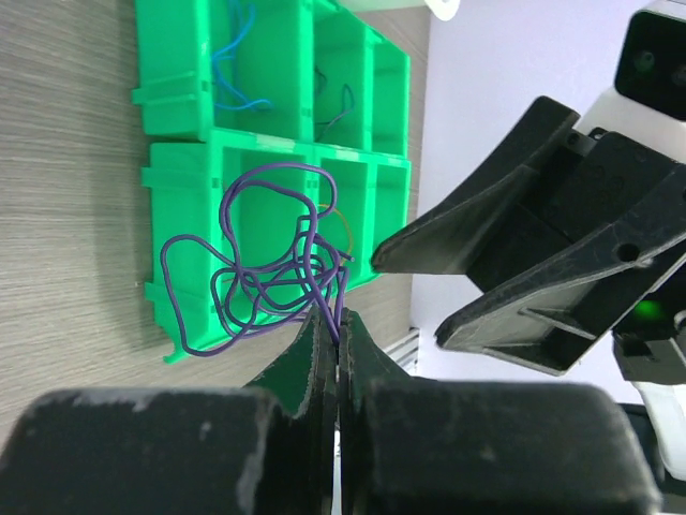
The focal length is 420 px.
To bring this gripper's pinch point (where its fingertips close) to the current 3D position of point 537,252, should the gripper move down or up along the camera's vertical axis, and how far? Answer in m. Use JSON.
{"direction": "up", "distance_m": 0.022}

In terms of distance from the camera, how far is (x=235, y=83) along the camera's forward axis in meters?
0.39

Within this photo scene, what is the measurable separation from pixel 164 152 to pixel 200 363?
19.8 centimetres

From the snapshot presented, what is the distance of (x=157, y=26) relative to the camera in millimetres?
288

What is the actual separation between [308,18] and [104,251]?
252mm

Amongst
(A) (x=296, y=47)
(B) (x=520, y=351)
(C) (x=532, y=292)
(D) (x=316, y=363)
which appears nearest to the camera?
(D) (x=316, y=363)

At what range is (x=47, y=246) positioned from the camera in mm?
273

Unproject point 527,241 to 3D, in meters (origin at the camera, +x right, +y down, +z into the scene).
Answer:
(0.094, -0.009, 0.215)

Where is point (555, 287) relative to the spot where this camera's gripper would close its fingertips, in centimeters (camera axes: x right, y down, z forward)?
(8.5, -0.8, 1.2)

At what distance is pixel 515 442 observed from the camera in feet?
0.10

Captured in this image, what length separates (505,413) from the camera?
3.3 centimetres

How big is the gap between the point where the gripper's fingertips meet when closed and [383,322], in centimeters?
63.7

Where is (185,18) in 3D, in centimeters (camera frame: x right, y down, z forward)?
(-10.2, -15.5, 26.8)

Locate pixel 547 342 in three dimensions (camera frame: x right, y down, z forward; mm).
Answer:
(96, 39, 197)

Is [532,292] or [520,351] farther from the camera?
[520,351]

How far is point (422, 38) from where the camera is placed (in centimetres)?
80.9

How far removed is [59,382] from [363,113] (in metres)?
0.37

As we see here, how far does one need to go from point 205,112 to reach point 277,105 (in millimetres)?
110

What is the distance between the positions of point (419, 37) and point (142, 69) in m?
0.64

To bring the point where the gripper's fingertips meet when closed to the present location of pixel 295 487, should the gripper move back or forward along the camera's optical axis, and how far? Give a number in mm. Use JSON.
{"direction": "back", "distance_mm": 96}

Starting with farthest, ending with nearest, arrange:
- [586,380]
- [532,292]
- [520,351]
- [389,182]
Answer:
[586,380] > [389,182] > [520,351] > [532,292]

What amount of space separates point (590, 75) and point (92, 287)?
2.767ft

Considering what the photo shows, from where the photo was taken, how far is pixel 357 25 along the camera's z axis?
450mm

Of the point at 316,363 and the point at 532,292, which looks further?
the point at 532,292

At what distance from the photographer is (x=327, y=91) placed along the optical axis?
0.48m

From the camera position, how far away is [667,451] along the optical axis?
1.223 feet

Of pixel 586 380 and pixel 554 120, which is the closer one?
pixel 554 120
